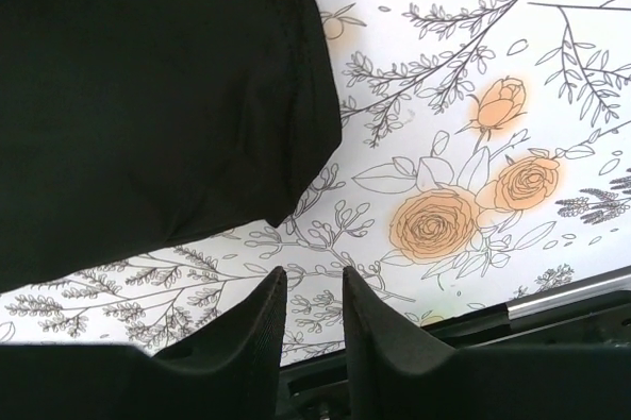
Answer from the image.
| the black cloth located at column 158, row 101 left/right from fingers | 50 millimetres to the left. |
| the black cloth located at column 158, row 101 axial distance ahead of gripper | 35 millimetres. |
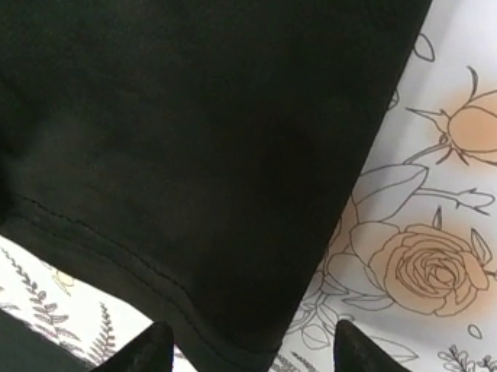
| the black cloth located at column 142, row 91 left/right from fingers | 27 millimetres to the left. |
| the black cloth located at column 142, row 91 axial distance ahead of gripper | 39 millimetres. |
